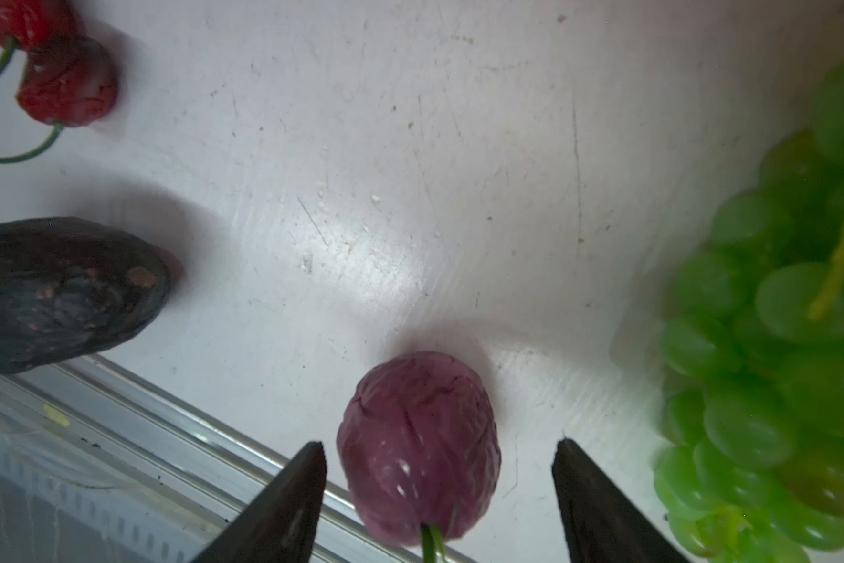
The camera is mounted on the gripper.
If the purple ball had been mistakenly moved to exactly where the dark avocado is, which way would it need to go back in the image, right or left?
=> right
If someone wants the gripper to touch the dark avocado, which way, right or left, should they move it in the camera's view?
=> left
